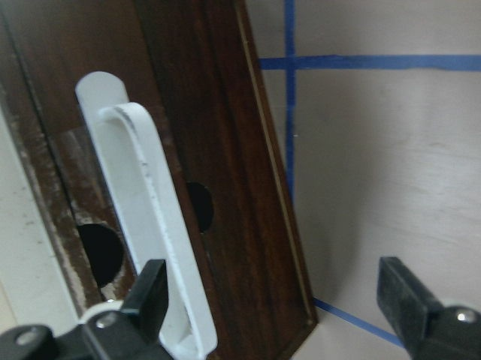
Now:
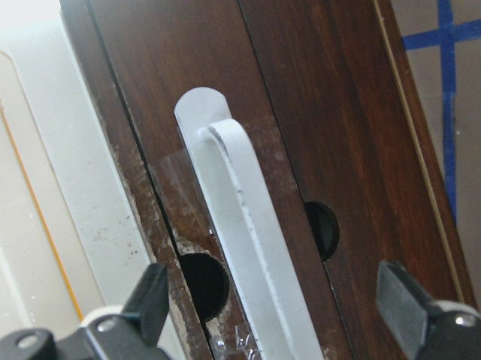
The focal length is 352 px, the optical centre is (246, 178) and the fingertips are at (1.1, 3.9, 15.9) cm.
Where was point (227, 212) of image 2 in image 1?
[124, 186]
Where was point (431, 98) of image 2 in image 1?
[278, 108]
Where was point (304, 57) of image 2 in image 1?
[188, 61]
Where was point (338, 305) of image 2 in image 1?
[212, 268]
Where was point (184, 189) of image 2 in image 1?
[84, 163]
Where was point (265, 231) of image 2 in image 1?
[165, 199]
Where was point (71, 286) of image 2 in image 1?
out of view
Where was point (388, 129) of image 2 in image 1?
[249, 128]
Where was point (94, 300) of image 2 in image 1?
out of view
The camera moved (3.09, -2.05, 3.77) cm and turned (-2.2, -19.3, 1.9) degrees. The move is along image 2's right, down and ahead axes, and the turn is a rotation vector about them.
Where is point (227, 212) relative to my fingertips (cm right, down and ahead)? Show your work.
Same point in image 1: (124, 186)
Lens distortion: small
Without the rotation = (124, 186) rotated by (2.2, 19.3, -1.9) degrees = (247, 174)
Shift in y = 174 − 212 = -38 px
Pixels from centre = 174 − 178 = -4 px
Depth = (focal length × move down − pixels from centre × move ahead) ÷ shift = (352 × (-2.05) − (-4) × 3.77) ÷ (-38) = (-721.6 − (-15.08)) ÷ (-38) = -706.52 ÷ (-38) = 18.6 cm
Right of the camera = (x − centre x) × depth ÷ focal length = (227 − 246) × 18.6 ÷ 352 = -1.0 cm
Down from the camera = (y − centre y) × depth ÷ focal length = (212 − 178) × 18.6 ÷ 352 = 1.8 cm
From the fingertips = (right, down, depth) − fingertips = (-1.0, 1.8, 18.6) − (1.1, 3.9, 15.9) = (-2.1, -2.1, 2.7) cm
Would closing now pinch that exact spot? no
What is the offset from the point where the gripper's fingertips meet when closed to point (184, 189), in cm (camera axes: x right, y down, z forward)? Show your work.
Same point in image 1: (84, 163)
Lens distortion: small
Without the rotation = (84, 163) rotated by (2.2, 19.3, -1.9) degrees = (212, 154)
Shift in y = 154 − 189 = -35 px
Pixels from centre = 154 − 178 = -24 px
Depth = (focal length × move down − pixels from centre × move ahead) ÷ shift = (352 × (-2.05) − (-24) × 3.77) ÷ (-35) = (-721.6 − (-90.48)) ÷ (-35) = -631.12 ÷ (-35) = 18.0 cm
Right of the camera = (x − centre x) × depth ÷ focal length = (184 − 246) × 18.0 ÷ 352 = -3.2 cm
Down from the camera = (y − centre y) × depth ÷ focal length = (189 − 178) × 18.0 ÷ 352 = 0.6 cm
From the fingertips = (right, down, depth) − fingertips = (-3.2, 0.6, 18.0) − (1.1, 3.9, 15.9) = (-4.3, -3.3, 2.1) cm
Would closing now pinch that exact spot? no
